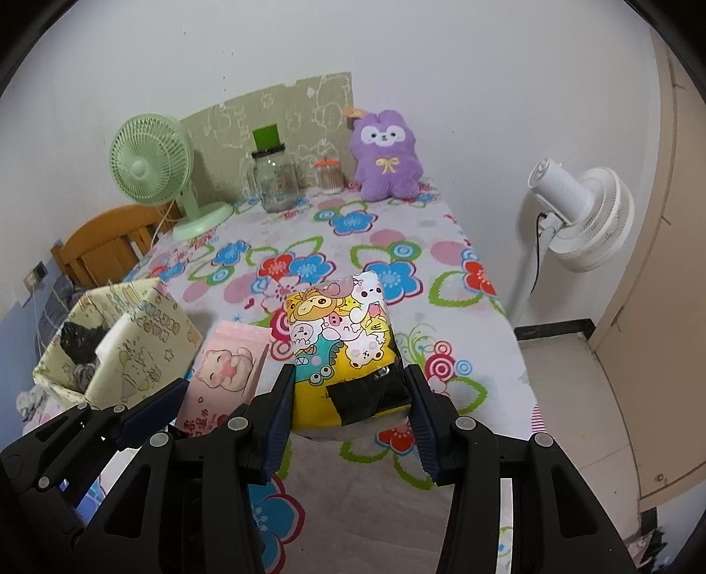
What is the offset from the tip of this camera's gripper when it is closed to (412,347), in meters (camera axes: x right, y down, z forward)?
(0.057, 0.005, 0.120)

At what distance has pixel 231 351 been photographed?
14.4 cm

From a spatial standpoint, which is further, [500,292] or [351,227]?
[500,292]

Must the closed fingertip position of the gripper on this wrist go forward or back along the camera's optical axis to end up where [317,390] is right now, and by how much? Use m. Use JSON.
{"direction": "back", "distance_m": 0.026}

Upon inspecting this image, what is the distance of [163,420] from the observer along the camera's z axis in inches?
4.16

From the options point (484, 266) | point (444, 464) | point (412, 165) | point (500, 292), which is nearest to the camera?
point (444, 464)

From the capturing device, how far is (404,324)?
0.890ft

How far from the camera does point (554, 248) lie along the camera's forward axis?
51.5cm

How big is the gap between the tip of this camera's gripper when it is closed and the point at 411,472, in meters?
0.103

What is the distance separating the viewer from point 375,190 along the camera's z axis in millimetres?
496

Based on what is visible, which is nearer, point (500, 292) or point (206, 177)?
point (206, 177)

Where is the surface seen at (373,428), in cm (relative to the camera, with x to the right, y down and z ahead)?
(0.9, 5.3, 10.5)

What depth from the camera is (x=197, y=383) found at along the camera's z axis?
130 millimetres

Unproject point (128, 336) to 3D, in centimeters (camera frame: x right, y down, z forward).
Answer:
(-19.4, 3.0, 17.7)

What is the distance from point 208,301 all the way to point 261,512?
0.935 feet

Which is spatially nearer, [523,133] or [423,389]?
[423,389]

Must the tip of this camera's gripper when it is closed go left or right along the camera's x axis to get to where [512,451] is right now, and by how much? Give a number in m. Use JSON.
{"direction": "right", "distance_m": 0.049}

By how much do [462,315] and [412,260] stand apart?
112 millimetres

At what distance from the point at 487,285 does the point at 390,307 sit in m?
0.124

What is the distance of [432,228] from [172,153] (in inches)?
19.89

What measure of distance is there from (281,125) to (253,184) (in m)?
0.177

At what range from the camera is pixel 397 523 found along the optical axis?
13.8cm

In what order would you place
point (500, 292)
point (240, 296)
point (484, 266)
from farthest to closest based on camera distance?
point (500, 292), point (484, 266), point (240, 296)

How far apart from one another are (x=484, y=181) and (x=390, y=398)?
2.290 ft

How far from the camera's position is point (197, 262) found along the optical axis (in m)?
0.444

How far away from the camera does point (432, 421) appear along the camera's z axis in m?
0.079

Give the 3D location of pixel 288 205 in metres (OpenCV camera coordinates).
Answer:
(-0.132, -0.206, 0.539)
